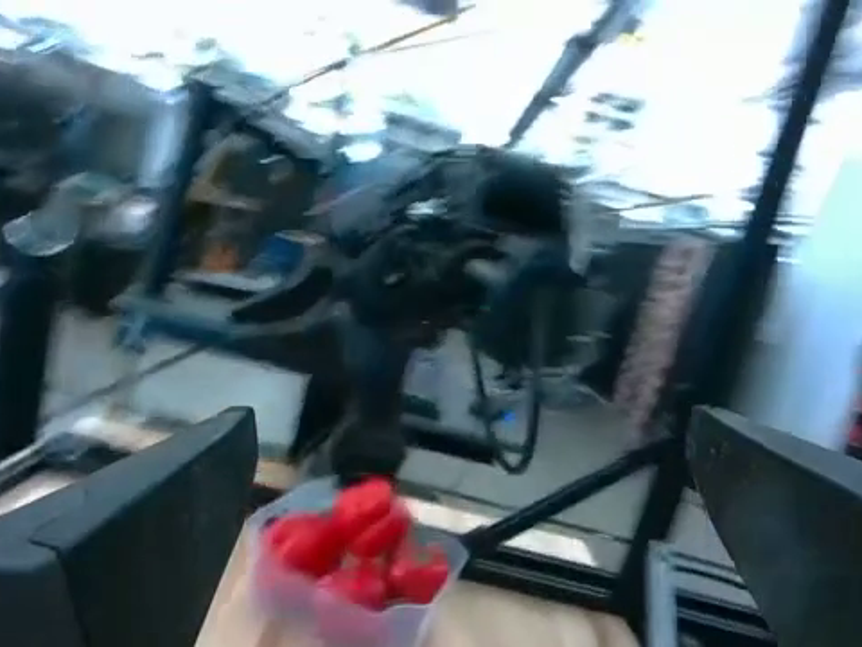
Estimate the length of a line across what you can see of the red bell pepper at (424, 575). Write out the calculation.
Real size ≈ 5.9 cm
Opposite edges: (387, 575), (448, 575)
Apparent size = 448 - 387 = 61 px
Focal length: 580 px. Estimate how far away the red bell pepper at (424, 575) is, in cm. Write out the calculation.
Depth = focal length × real size / apparent size = 580 × 5.9 / 61 = 56.1 cm
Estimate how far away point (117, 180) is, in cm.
416.6
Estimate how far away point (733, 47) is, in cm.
348.6
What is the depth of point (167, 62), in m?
3.90
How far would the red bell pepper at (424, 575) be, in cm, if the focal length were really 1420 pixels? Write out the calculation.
Depth = focal length × real size / apparent size = 1420 × 5.9 / 61 = 137.3 cm
